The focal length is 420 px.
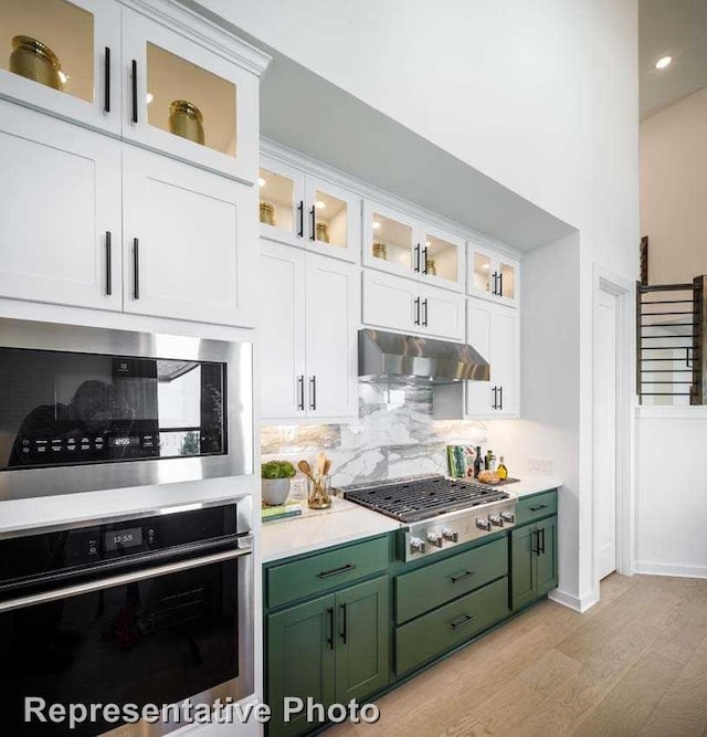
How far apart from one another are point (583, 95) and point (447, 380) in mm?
2344

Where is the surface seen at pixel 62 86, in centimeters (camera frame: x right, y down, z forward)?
(-85, -82, 121)

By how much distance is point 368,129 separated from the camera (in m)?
1.92

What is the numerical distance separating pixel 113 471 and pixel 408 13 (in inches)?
91.7

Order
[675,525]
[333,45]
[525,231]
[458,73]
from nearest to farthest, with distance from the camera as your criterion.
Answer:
1. [333,45]
2. [458,73]
3. [525,231]
4. [675,525]

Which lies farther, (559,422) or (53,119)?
(559,422)

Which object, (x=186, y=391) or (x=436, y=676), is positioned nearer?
(x=186, y=391)

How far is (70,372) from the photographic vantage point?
1186 mm

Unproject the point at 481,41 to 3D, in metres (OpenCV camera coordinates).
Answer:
(0.71, -1.83, 2.32)

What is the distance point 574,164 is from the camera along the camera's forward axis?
9.73 ft

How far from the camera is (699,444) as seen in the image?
352 centimetres

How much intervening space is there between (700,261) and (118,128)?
575 centimetres

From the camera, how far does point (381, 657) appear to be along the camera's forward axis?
6.44 feet

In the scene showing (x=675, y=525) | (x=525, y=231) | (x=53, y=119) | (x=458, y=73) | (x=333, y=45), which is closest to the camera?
(x=53, y=119)

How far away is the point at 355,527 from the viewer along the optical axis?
1970 millimetres

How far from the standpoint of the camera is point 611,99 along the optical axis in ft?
11.0

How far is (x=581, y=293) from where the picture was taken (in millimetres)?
3029

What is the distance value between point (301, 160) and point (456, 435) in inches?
92.5

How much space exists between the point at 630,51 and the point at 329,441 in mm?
4208

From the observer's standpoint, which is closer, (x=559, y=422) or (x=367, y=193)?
(x=367, y=193)

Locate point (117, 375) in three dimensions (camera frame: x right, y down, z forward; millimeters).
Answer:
(-713, 20, 1257)

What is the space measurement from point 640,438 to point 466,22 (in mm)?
3449

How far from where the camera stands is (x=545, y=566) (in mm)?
2949
